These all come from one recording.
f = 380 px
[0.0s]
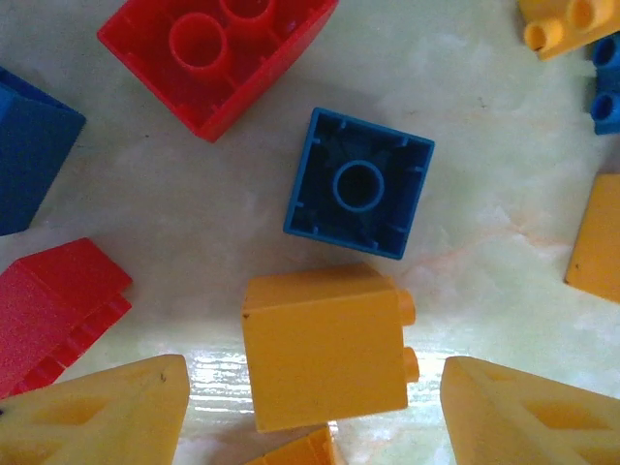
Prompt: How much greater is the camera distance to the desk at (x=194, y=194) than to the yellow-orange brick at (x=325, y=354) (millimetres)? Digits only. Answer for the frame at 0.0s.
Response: 23

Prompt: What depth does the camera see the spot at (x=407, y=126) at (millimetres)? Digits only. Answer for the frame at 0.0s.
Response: 117

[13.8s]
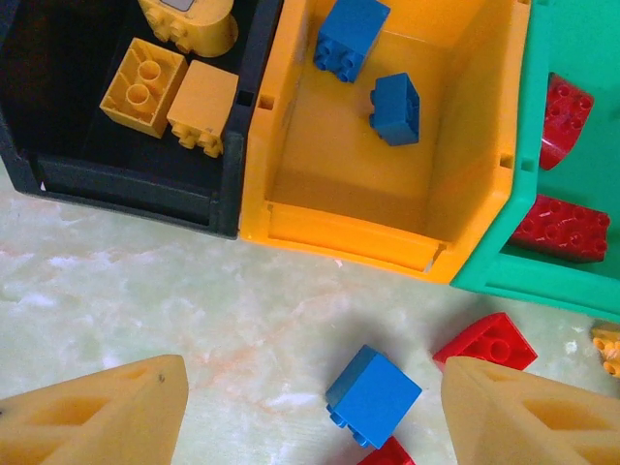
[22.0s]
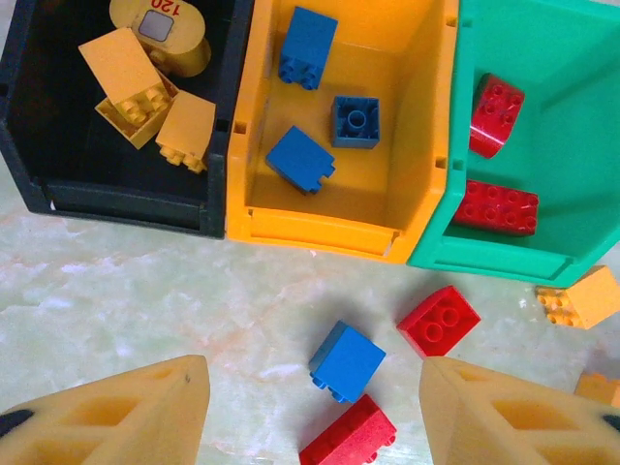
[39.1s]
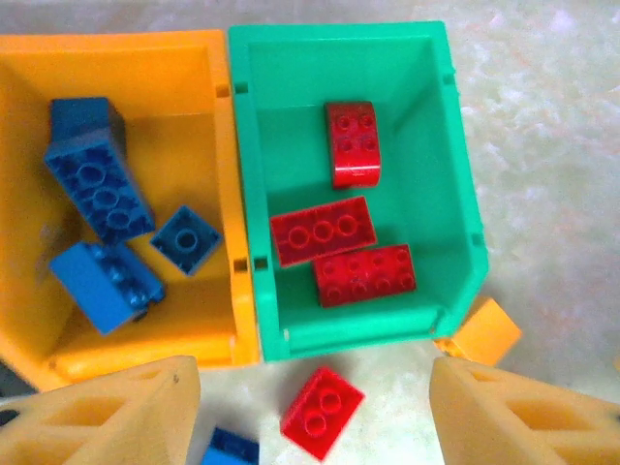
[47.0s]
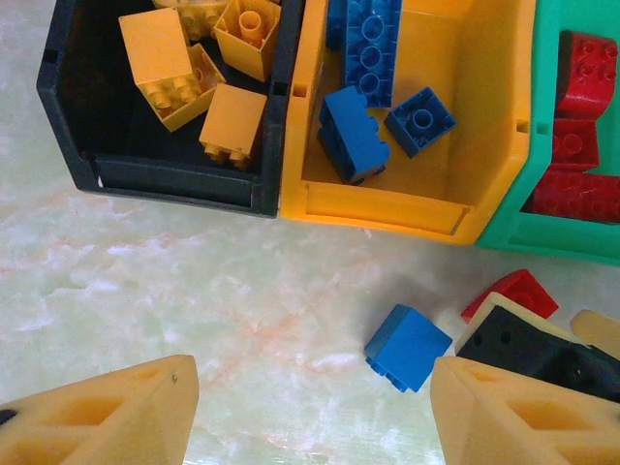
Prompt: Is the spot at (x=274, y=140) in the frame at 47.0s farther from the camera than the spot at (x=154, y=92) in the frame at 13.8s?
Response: No

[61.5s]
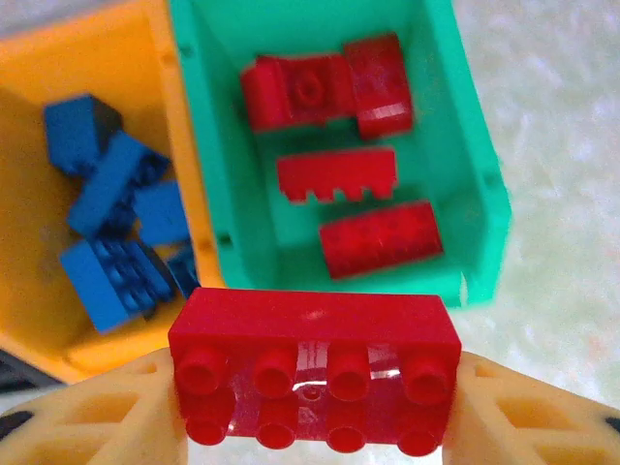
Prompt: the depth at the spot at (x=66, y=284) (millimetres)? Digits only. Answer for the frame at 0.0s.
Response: 89

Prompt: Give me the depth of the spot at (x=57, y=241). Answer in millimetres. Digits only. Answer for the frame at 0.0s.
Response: 112

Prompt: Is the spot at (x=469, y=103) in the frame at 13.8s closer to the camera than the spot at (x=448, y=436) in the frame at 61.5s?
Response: No

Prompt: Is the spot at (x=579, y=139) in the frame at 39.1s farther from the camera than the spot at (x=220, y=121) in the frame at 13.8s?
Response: Yes

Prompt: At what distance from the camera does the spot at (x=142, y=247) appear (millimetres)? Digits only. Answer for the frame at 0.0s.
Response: 115

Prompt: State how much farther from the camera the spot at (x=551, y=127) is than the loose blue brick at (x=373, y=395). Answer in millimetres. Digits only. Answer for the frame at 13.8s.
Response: 43

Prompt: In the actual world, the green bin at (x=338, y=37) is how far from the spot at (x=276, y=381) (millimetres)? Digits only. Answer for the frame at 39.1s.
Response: 213

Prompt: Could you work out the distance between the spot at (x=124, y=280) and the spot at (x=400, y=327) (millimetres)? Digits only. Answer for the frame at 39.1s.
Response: 162

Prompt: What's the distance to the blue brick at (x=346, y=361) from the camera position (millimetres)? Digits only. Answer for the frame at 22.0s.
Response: 243

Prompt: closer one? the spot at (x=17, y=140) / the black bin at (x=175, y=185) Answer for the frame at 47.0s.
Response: black bin at (x=175, y=185)

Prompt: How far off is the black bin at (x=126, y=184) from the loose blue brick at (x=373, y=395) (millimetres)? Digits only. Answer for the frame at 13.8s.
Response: 169

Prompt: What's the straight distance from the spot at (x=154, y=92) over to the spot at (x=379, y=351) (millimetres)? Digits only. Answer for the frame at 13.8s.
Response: 208

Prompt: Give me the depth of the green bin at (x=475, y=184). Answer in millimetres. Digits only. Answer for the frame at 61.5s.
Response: 155

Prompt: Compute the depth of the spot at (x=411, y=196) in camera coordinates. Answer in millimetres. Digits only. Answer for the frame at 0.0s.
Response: 99

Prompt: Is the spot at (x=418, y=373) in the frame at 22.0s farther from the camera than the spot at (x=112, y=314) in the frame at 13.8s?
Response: Yes

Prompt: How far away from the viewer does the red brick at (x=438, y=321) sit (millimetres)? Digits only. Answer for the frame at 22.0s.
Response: 265

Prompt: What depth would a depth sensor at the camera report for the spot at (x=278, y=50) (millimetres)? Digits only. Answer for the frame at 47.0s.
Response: 188

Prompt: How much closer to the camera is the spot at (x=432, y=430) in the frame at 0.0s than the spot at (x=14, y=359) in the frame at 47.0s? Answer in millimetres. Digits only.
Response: 107

